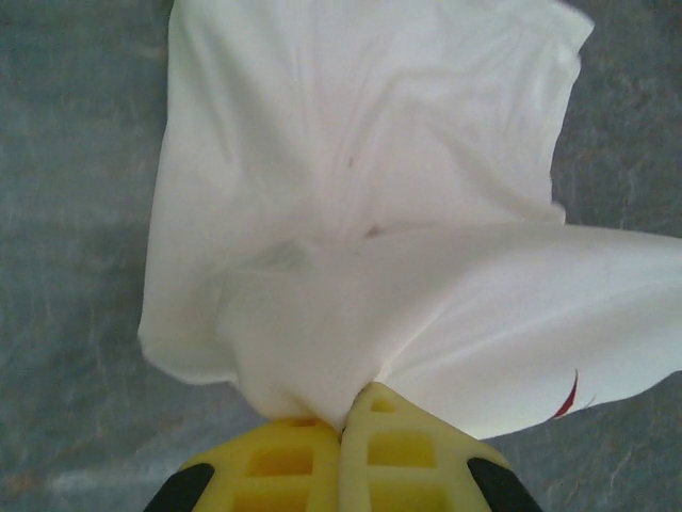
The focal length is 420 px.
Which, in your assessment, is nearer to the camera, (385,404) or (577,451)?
(385,404)

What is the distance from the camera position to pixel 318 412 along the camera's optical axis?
0.077 meters

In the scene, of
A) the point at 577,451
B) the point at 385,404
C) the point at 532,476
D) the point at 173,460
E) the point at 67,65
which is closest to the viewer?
the point at 385,404

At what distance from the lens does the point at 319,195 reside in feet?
0.726

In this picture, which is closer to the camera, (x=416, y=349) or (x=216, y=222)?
(x=416, y=349)

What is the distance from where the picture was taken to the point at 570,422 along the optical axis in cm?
33.8

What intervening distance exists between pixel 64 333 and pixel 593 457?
0.401 metres

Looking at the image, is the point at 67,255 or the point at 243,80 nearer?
the point at 67,255

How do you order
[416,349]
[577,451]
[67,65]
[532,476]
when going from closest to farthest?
[416,349] → [67,65] → [532,476] → [577,451]

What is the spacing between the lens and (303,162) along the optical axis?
0.220 meters

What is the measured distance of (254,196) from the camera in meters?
0.217

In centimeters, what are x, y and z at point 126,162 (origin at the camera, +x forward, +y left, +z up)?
(19.4, 9.8, 4.4)

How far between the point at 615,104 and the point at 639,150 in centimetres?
5.1

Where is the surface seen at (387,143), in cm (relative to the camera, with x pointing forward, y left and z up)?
(24.0, -2.9, 6.5)

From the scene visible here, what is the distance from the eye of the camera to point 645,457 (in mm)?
385

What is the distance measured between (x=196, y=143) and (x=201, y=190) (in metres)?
0.023

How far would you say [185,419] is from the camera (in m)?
0.209

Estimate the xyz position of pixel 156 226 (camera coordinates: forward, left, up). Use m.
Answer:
(0.200, 0.086, 0.015)

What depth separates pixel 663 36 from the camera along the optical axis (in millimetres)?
375

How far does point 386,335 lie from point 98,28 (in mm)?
193

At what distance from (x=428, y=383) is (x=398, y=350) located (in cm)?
1.9

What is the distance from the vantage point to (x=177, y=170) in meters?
0.204

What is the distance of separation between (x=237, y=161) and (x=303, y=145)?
0.115ft
